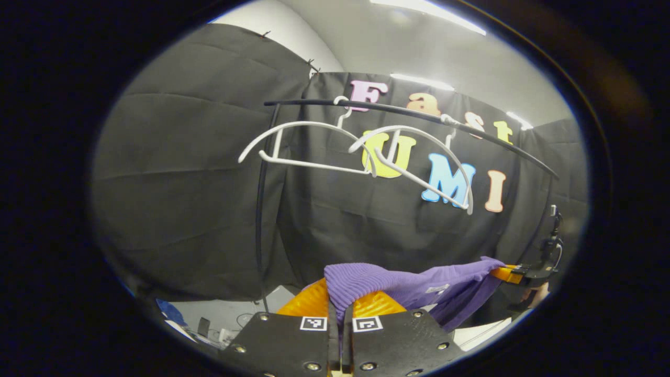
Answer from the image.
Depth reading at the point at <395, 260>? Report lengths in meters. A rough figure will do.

0.87

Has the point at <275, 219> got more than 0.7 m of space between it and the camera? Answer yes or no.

yes

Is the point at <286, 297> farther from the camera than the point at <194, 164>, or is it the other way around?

point at <286, 297>

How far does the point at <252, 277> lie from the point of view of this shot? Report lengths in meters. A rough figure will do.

0.96

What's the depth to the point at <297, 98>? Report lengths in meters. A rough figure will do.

1.06

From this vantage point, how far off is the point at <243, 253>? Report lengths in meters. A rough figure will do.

0.92

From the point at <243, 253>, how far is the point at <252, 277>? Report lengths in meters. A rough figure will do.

0.25

